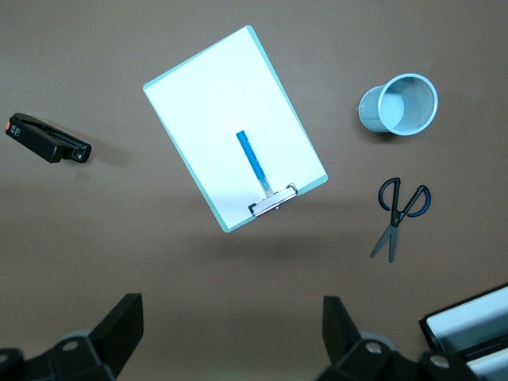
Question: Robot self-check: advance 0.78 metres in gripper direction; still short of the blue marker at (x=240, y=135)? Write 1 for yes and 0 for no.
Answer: 0

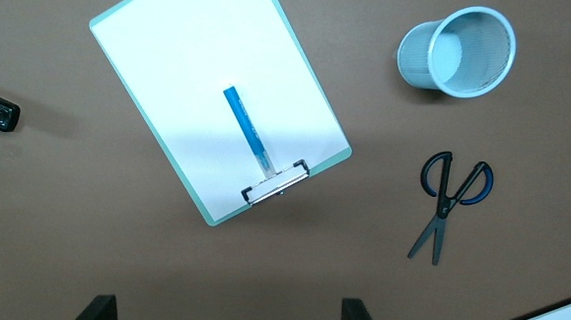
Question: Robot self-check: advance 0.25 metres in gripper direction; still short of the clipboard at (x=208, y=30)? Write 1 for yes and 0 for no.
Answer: 1

